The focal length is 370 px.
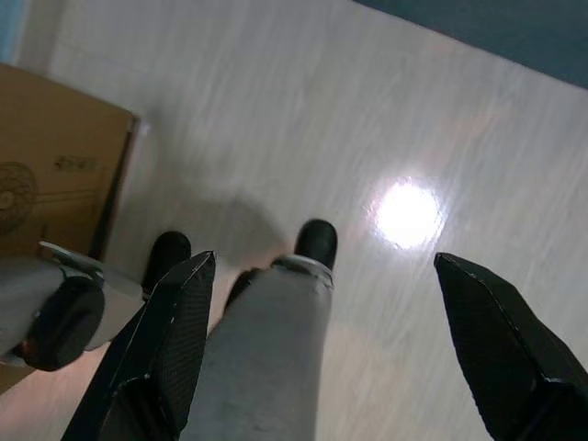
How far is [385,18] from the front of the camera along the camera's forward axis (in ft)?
1.88

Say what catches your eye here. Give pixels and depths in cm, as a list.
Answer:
- pale wood floor (367,120): 58.2 cm

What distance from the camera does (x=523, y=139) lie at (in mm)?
577

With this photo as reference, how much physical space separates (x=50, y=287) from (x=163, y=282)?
303 millimetres

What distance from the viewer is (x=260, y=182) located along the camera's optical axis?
597 millimetres

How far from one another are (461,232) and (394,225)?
0.350ft

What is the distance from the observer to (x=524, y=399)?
2.78 inches

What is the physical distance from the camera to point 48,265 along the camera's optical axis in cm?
33.3

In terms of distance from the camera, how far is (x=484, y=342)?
8.3 centimetres

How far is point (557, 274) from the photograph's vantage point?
0.59 m

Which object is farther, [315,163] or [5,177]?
[315,163]

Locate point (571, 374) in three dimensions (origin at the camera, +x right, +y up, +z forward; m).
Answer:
(0.048, -0.028, 0.065)

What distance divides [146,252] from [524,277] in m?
0.61

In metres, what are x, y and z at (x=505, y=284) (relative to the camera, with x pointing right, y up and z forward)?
(0.048, -0.016, 0.085)

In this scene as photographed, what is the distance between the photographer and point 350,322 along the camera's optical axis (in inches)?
24.01

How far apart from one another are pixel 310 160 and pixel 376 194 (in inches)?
4.61

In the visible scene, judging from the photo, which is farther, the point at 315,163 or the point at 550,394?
the point at 315,163

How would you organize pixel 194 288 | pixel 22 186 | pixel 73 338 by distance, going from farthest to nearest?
pixel 22 186, pixel 73 338, pixel 194 288
